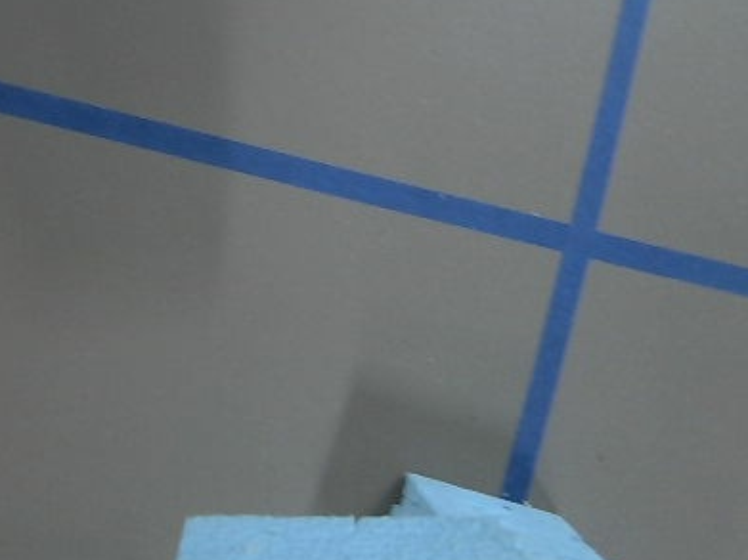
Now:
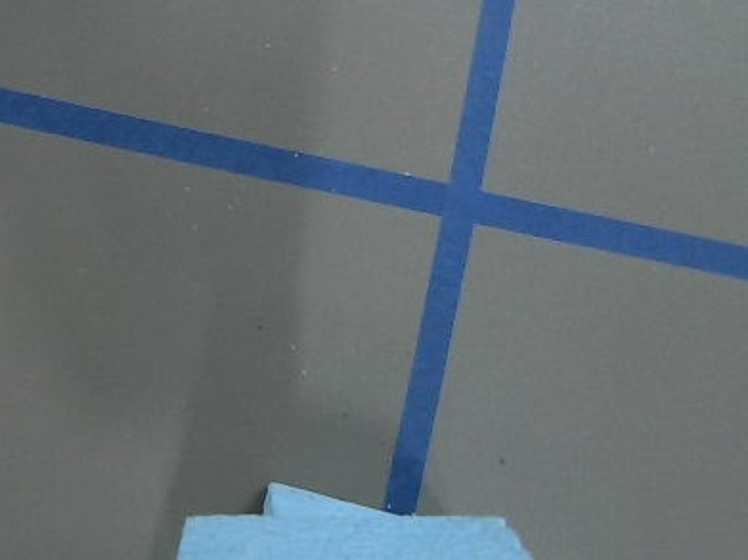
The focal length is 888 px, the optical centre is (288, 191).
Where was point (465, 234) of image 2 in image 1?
[582, 267]
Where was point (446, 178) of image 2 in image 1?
[568, 219]
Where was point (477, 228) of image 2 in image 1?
[592, 262]
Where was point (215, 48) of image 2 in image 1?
[375, 100]
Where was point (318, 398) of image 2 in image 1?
[450, 403]
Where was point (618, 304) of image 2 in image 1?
[705, 331]
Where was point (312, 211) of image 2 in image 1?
[452, 243]
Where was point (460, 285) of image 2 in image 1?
[573, 311]
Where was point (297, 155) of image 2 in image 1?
[441, 195]
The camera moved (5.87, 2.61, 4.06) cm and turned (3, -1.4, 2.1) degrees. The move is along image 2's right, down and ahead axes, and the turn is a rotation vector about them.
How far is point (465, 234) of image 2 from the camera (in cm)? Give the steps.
In image 1: (582, 267)
Lens distortion: small
Without the rotation = (582, 267) rotated by (-3, 1.4, -2.1) degrees = (611, 304)
Disparity in x = 611 - 465 = 146 px
Pixels from centre = 611 - 288 = 323 px
Depth = (focal length * move right - pixels from centre * move ahead) / disparity = (888 * 5.87 - 323 * 4.06) / 146 = (5212.56 - 1311.38) / 146 = 3901.18 / 146 = 26.7 cm
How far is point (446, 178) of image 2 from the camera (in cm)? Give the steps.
In image 1: (568, 219)
Lens distortion: small
Without the rotation = (568, 219) rotated by (-3, 1.4, -2.1) degrees = (595, 255)
Disparity in x = 595 - 446 = 149 px
Pixels from centre = 595 - 288 = 307 px
Depth = (focal length * move right - pixels from centre * move ahead) / disparity = (888 * 5.87 - 307 * 4.06) / 149 = (5212.56 - 1246.42) / 149 = 3966.14 / 149 = 26.6 cm
